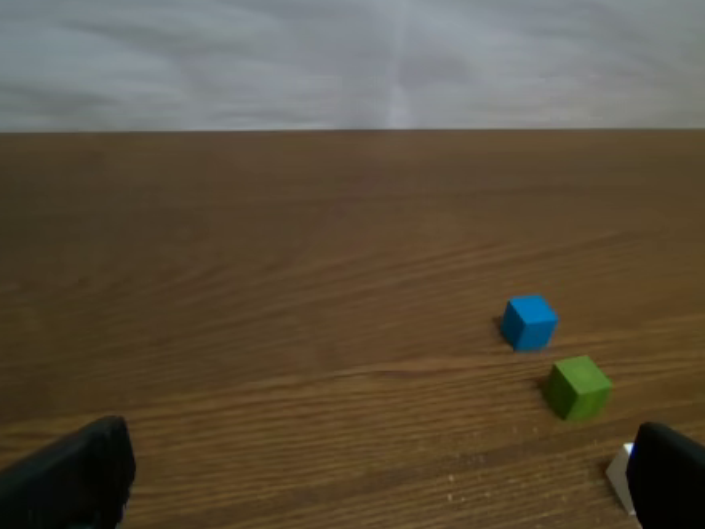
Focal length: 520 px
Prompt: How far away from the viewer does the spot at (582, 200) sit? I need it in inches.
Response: ~21.9 in

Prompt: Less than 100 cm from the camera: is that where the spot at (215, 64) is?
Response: Yes

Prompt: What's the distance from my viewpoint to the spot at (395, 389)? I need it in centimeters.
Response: ~32.4 cm

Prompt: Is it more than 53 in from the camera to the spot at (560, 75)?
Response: No

